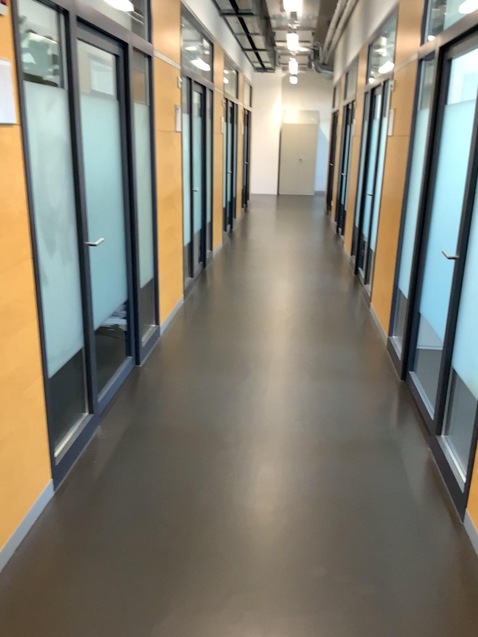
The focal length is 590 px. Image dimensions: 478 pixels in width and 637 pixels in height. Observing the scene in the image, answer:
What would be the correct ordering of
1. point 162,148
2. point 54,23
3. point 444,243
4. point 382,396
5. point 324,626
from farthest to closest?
point 162,148
point 382,396
point 444,243
point 54,23
point 324,626

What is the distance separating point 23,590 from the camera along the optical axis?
2.08m

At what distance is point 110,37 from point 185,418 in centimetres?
219

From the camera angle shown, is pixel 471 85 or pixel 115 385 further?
pixel 115 385

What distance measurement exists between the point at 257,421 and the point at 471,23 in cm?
223

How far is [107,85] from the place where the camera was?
344cm

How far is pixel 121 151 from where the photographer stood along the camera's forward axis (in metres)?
3.69

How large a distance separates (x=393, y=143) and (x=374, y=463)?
251 cm

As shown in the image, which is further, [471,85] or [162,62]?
[162,62]

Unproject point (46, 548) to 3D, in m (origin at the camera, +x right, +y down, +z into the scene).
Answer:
(-0.75, 0.89, 2.29)

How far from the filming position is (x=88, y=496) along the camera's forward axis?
262 centimetres

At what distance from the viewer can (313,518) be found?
252cm

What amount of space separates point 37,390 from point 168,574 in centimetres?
91

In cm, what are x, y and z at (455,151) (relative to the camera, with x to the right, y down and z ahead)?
(102, -79, 279)

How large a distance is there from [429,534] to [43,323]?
1833 millimetres

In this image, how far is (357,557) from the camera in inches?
90.0

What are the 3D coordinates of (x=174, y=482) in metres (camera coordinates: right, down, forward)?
(-0.30, 0.76, 2.75)

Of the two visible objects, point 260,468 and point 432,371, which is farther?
point 432,371

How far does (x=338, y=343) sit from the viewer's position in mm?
4604

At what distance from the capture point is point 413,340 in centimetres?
379

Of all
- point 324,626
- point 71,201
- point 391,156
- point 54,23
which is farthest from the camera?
point 391,156

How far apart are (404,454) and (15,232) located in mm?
2144

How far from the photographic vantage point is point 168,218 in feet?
16.3
